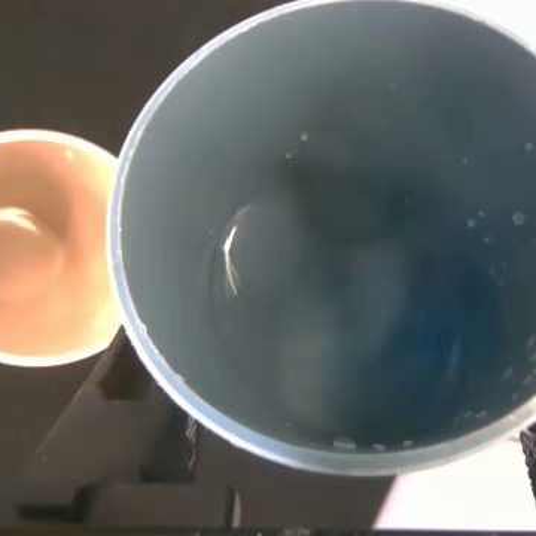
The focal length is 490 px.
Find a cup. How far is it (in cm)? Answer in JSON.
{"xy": [2, 243], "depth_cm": 23.4}
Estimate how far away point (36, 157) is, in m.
0.176
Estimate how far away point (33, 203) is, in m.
0.229
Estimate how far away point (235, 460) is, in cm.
32.2
